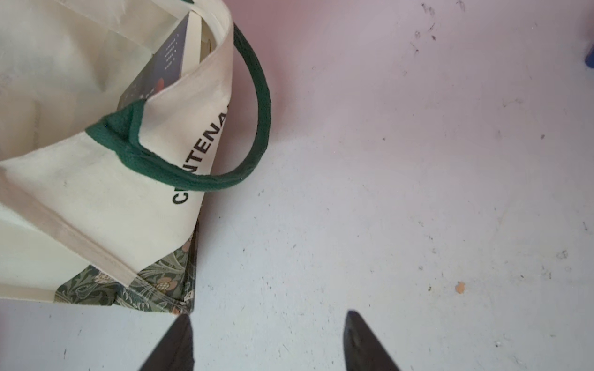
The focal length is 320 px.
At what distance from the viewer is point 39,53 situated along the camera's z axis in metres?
0.314

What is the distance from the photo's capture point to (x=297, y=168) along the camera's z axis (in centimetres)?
32.1

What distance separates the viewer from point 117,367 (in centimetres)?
36.2

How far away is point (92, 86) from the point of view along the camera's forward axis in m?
0.379

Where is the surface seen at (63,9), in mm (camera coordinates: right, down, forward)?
(-247, -174, 296)

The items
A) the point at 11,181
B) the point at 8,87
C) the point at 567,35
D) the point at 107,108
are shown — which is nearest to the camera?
the point at 11,181

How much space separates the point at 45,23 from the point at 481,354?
0.473 m

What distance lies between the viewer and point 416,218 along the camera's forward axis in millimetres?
268

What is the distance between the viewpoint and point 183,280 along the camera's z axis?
326 mm

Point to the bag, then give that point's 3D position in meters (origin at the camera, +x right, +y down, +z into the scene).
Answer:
(54, 113), at (-0.288, -0.080, 0.344)

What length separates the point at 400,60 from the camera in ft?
0.984

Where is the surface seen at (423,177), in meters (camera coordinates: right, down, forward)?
(0.103, -0.008, 0.272)

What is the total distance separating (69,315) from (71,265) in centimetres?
19.1

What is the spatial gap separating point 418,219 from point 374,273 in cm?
5.5

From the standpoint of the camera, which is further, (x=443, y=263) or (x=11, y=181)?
(x=443, y=263)

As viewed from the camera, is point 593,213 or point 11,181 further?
point 593,213

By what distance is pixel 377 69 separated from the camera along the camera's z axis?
1.009 ft

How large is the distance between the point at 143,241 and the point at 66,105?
23.1 cm
